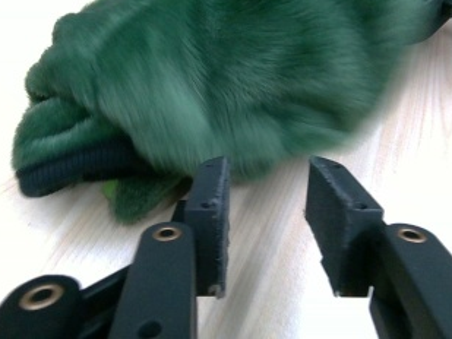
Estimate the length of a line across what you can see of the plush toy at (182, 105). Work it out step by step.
Actual size ≈ 15.3 cm
Opposite edges: (31, 105), (376, 105)
Size in pixels = 376 - 31 = 345 px
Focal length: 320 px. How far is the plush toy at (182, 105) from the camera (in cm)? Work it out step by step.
Depth = focal length · actual size / size in pixels = 320 · 15.3 / 345 = 14.2 cm
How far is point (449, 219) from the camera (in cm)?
15.8
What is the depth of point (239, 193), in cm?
15.6
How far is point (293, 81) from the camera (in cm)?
13.7
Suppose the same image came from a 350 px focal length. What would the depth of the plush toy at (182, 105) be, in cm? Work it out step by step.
Depth = focal length · actual size / size in pixels = 350 · 15.3 / 345 = 15.5 cm
